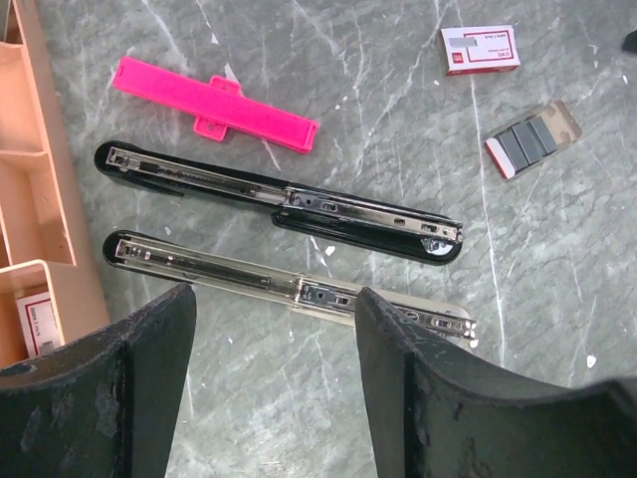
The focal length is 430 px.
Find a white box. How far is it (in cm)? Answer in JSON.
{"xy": [479, 47], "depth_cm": 37.3}
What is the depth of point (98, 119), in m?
0.339
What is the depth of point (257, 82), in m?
0.358
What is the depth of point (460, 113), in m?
0.376
